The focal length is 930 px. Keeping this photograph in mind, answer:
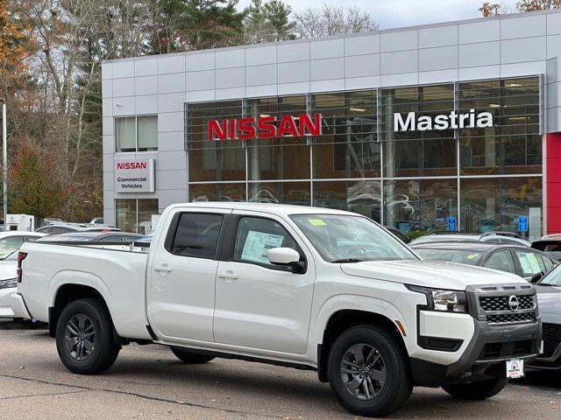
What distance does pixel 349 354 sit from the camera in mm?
8164

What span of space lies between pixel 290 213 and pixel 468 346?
7.45ft

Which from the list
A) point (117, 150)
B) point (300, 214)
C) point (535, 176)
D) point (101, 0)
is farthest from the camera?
point (101, 0)

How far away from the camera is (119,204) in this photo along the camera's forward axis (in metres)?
45.3

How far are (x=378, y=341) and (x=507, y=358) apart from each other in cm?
110

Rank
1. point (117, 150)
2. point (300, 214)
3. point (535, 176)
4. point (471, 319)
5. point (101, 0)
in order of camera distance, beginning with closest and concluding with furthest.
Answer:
point (471, 319)
point (300, 214)
point (535, 176)
point (117, 150)
point (101, 0)

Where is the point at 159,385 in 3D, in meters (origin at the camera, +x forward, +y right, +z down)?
(9.63, -1.25, 1.82)

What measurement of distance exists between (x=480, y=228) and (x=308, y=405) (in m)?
28.3

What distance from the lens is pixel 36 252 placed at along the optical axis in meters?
10.7

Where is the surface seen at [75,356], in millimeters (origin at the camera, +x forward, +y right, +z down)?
(10273, -2258, 1620)

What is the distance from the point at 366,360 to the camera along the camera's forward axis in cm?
807

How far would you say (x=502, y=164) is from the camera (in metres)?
35.4

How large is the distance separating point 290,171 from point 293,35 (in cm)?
3893

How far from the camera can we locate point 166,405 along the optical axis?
8492mm

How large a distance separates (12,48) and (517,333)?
60.6 meters

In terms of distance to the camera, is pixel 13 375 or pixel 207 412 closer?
pixel 207 412

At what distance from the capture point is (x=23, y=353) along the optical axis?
11969 millimetres

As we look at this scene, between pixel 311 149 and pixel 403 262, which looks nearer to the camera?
pixel 403 262

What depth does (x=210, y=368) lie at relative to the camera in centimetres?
1090

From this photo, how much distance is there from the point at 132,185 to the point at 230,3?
30313mm

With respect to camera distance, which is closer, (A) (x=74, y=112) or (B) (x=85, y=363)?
(B) (x=85, y=363)

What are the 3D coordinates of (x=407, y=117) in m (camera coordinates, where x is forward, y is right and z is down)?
(36.72, 4.99, -3.65)

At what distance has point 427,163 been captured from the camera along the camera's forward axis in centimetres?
3684
